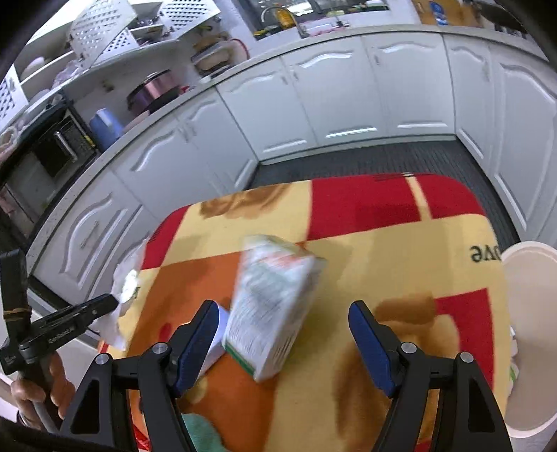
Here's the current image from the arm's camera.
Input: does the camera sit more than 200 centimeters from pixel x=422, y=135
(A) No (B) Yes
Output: (A)
